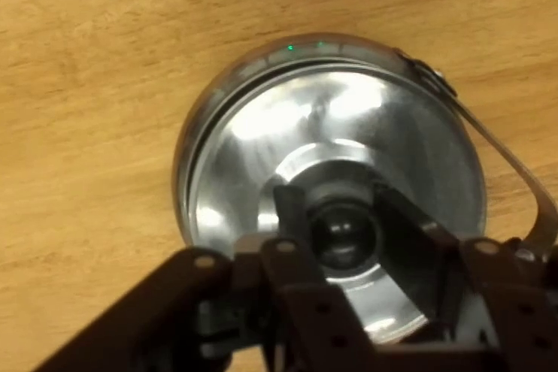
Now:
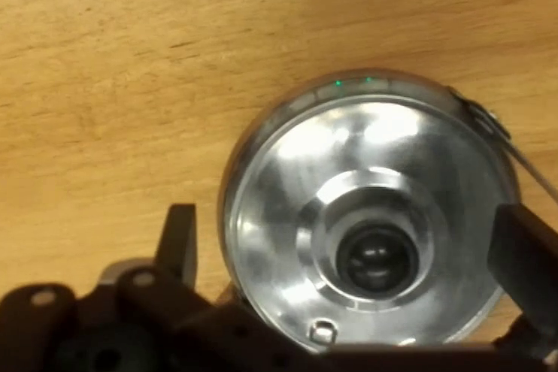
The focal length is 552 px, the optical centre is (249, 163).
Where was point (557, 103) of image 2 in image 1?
[548, 13]
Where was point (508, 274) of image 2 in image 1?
on the gripper
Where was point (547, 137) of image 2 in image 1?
[540, 49]
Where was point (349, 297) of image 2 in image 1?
moved
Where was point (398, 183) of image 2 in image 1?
moved
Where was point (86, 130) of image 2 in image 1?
[68, 77]
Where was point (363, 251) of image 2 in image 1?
moved
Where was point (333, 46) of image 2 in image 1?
out of view
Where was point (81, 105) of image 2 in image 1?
[61, 51]
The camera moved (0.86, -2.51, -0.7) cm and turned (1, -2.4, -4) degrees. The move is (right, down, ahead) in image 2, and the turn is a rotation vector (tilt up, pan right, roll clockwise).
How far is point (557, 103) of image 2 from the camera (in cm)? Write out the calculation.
Same point in image 1: (548, 13)
Lens distortion: small
Without the rotation = (548, 13) rotated by (-1, 2.4, 4) degrees = (587, 42)
Parallax in y = 42 - 103 = -61 px
Pixels from centre = 42 - 163 = -121 px
Depth = (focal length × move down - pixels from centre × move ahead) / parallax = (552 × (-2.51) - (-121) × (-0.7)) / (-61) = (-1385.52 - 84.7) / (-61) = -1470.22 / (-61) = 24.1 cm
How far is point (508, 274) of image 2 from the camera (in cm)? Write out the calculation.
Same point in image 1: it moves with the camera, so can't triangulate
Depth by eye ≈ 15.3 cm
